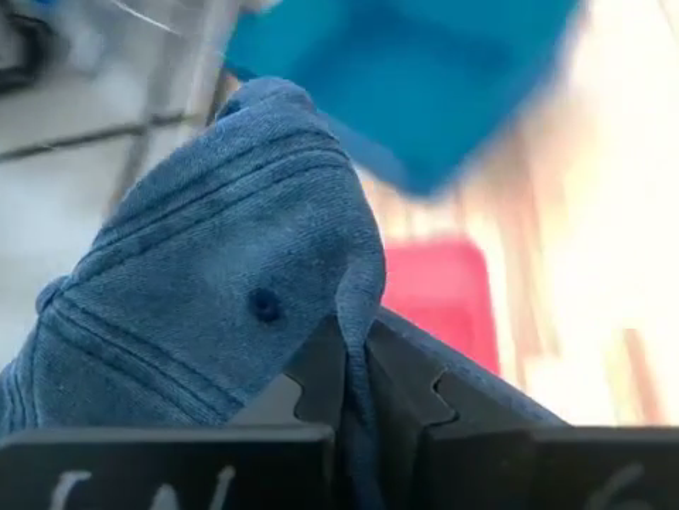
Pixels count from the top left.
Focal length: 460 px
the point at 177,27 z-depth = 2396 mm.
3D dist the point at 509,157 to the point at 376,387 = 316 mm.
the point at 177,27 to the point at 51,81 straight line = 836 mm.
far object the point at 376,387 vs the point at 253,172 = The point at 253,172.
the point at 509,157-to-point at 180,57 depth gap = 1867 mm.
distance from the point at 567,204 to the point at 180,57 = 2323 mm.
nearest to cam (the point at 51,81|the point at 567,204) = The point at 567,204.
